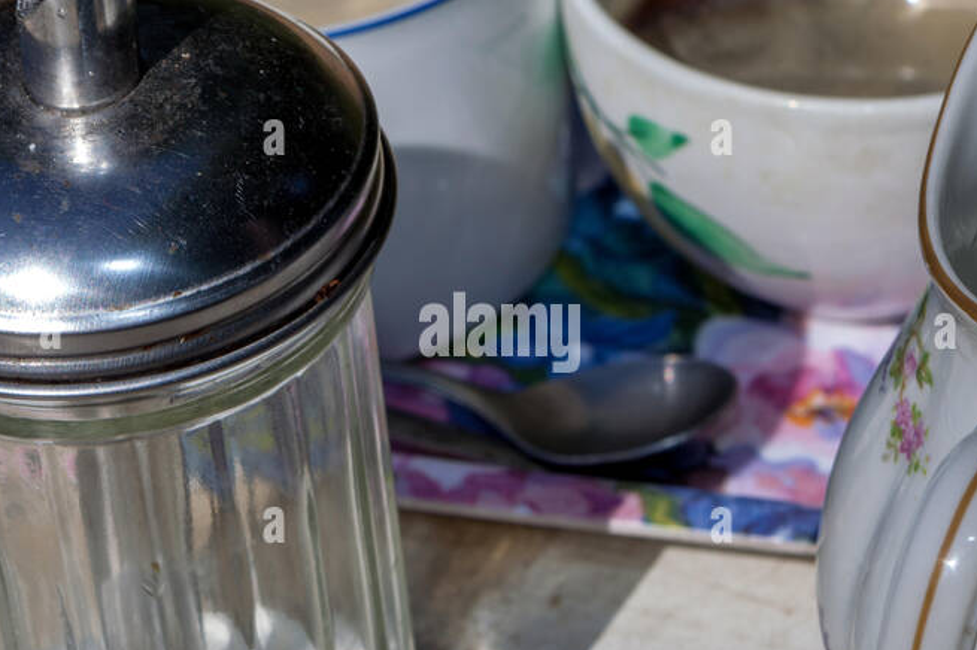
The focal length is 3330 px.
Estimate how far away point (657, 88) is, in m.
0.500
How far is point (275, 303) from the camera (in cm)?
40.7
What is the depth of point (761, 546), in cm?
50.8
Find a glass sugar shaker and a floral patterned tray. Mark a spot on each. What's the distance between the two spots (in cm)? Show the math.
Glass sugar shaker: at (149, 468), depth ≈ 43.1 cm
Floral patterned tray: at (666, 319), depth ≈ 54.2 cm
Gap in the image plane ≈ 7.6 cm
Depth gap = 54.2 − 43.1 = 11.1 cm
Straight-line distance = √(gap in the image plane² + depth gap²) = √(7.6² + 11.1²) = 13.5 cm
